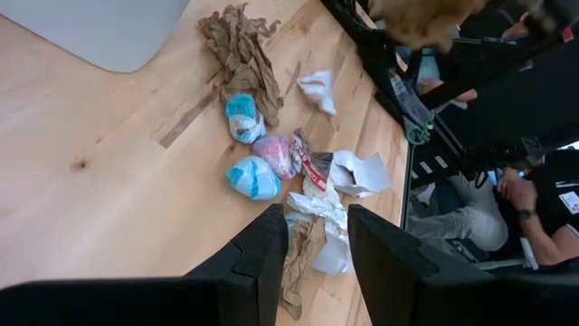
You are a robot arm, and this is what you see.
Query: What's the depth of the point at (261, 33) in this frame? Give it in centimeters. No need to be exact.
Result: Looks like 44 centimeters.
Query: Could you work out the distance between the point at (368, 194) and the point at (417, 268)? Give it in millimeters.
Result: 418 millimeters
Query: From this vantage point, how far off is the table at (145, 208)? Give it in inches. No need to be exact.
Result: Somewhere near 10 inches.
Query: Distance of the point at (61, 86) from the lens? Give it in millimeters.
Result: The point at (61, 86) sits about 240 millimeters away.
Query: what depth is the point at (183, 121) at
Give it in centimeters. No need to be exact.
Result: I'd estimate 30 centimeters.
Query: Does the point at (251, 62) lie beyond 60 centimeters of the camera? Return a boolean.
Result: False
